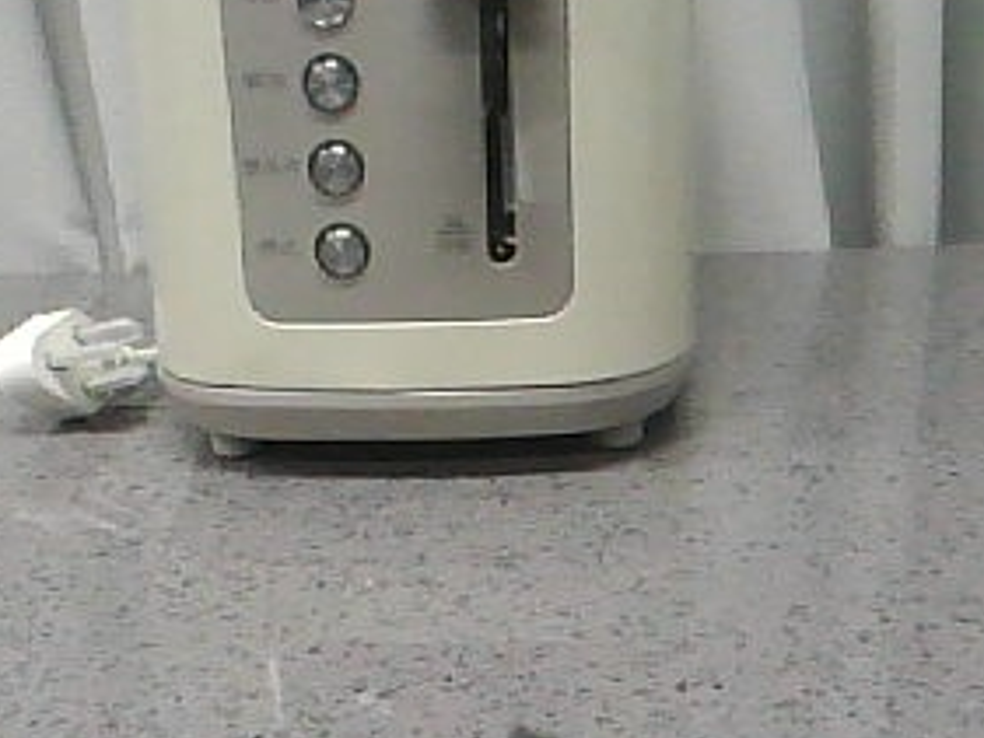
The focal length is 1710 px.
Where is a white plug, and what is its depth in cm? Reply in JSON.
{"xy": [64, 362], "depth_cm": 49.6}
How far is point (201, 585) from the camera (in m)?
0.398
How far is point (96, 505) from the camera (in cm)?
44.8
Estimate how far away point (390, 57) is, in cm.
41.2
